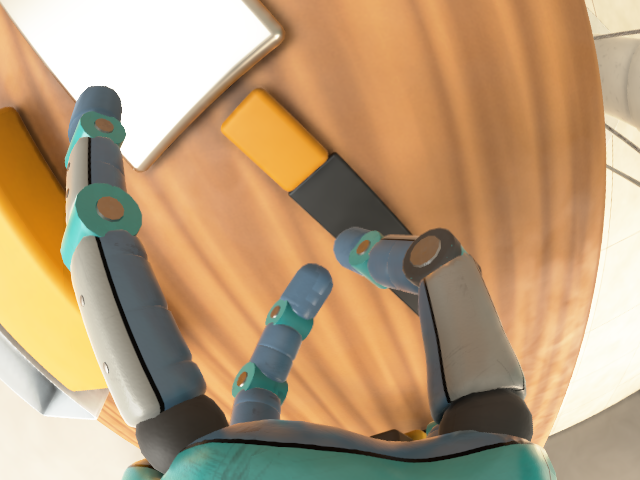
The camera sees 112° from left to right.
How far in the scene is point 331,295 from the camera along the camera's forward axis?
0.704 ft

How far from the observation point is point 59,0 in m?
0.10

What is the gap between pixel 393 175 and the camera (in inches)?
6.61

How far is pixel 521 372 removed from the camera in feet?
0.14

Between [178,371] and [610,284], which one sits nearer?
[178,371]

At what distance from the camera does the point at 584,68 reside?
0.12 metres

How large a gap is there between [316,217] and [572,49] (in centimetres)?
17.7

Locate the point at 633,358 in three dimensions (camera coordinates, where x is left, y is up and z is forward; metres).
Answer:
(-2.340, -0.885, 1.528)

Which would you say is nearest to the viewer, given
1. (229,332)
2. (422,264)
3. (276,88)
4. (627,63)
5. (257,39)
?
(422,264)

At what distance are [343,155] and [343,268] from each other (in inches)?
2.84

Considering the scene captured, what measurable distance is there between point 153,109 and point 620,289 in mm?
1922

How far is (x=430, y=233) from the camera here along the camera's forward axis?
7.6 cm

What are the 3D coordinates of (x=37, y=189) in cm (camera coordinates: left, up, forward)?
(17.5, 3.1, 14.8)

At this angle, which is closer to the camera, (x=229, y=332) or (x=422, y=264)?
(x=422, y=264)

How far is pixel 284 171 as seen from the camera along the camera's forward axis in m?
0.16

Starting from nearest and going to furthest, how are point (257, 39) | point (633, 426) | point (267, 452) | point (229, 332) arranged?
point (267, 452), point (257, 39), point (229, 332), point (633, 426)

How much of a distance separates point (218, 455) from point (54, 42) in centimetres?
20.5

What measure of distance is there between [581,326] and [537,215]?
159mm

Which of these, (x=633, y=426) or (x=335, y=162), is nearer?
(x=335, y=162)

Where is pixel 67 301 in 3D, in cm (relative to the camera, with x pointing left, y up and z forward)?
(15.5, -3.8, 15.7)

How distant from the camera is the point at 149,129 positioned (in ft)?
0.47

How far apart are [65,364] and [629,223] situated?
1713mm

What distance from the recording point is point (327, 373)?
26.4cm
